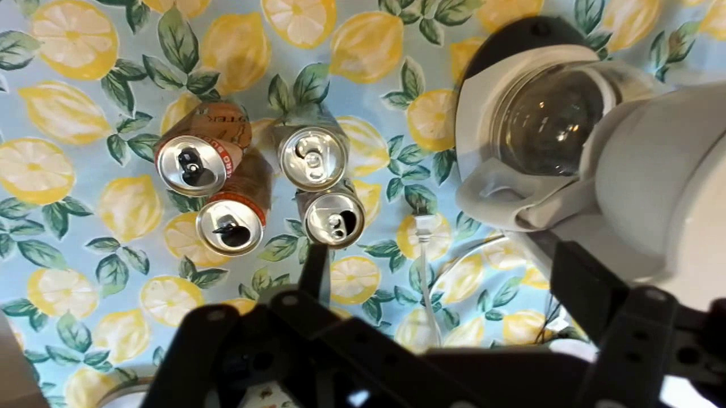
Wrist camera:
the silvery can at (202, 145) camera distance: 33.1 centimetres
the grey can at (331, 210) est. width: 5.4 centimetres
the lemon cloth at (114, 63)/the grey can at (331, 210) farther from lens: The lemon cloth
